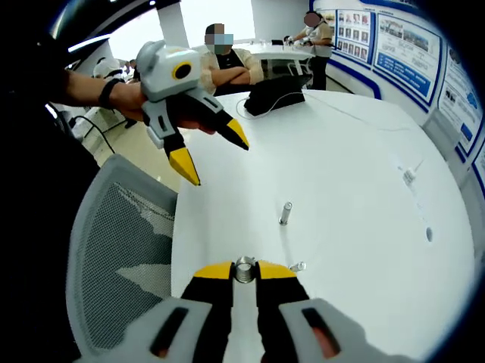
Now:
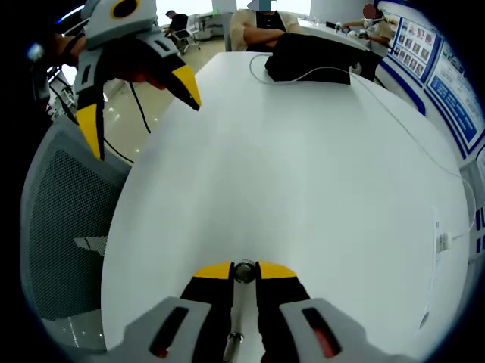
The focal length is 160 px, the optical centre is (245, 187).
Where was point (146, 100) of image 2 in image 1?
[129, 153]
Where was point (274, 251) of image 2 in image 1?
[292, 208]
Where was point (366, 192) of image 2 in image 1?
[332, 166]
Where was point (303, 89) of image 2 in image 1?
[275, 116]
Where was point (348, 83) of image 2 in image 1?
[304, 100]
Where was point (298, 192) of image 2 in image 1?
[293, 176]
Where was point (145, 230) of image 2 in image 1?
[208, 224]
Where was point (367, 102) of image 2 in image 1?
[321, 110]
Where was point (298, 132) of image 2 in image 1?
[281, 146]
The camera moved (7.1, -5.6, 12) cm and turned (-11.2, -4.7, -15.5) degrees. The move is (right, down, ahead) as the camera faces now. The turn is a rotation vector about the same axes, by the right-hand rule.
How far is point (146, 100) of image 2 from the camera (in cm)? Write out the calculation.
In image 1: (129, 153)
Lens distortion: too large to triangulate
Estimated depth ≈ 157.0 cm
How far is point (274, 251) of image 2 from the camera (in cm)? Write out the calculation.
In image 1: (292, 208)
Lens distortion: too large to triangulate
Estimated depth ≈ 15.1 cm
